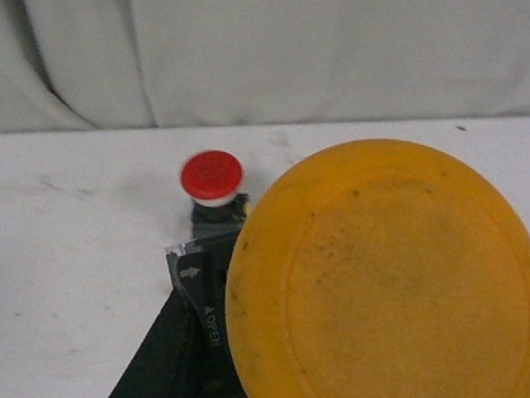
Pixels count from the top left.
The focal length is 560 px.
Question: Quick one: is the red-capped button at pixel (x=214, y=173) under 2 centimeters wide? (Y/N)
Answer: N

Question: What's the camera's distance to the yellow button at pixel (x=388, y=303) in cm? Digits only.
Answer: 6.4

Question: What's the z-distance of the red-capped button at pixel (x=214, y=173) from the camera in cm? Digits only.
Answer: 34.3

